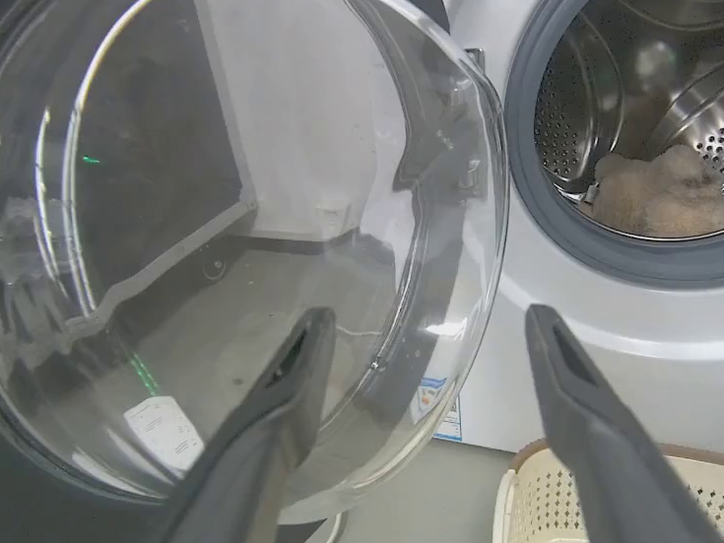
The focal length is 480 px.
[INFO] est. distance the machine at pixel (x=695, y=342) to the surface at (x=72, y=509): 549 mm
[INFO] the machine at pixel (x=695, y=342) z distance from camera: 472 mm
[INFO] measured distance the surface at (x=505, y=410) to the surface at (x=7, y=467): 540 mm
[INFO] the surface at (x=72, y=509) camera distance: 221 mm
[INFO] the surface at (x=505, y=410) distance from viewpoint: 615 mm
